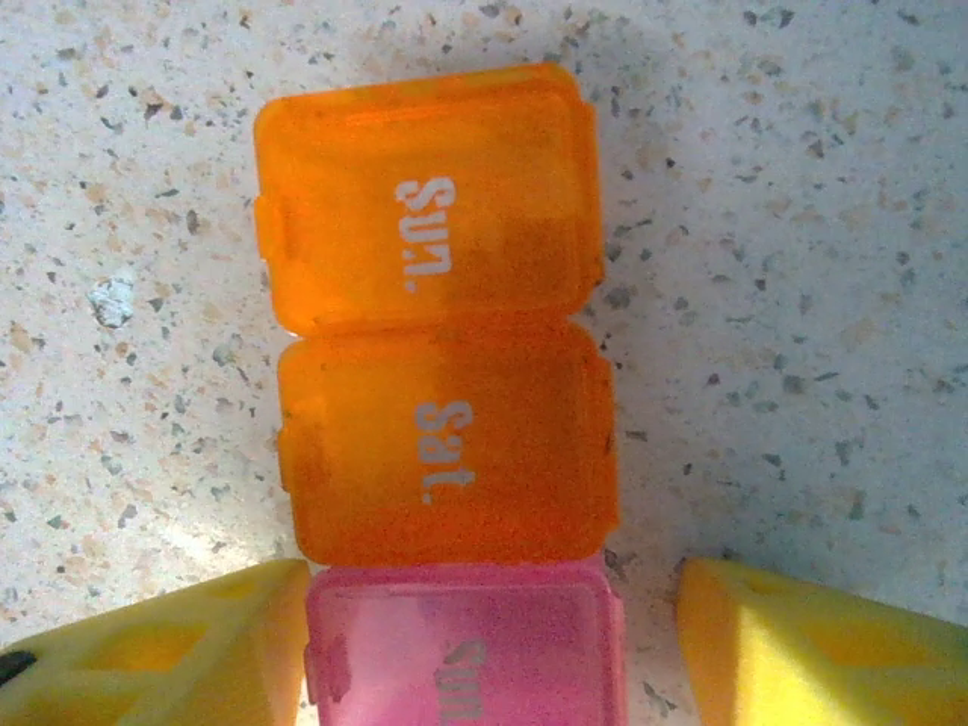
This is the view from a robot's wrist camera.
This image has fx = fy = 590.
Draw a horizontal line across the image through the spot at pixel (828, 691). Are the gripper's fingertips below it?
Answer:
no
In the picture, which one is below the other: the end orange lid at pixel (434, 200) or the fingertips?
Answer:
the fingertips
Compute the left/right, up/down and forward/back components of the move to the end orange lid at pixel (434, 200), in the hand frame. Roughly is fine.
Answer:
left: 1 centimeter; up: 6 centimeters; forward: 0 centimeters
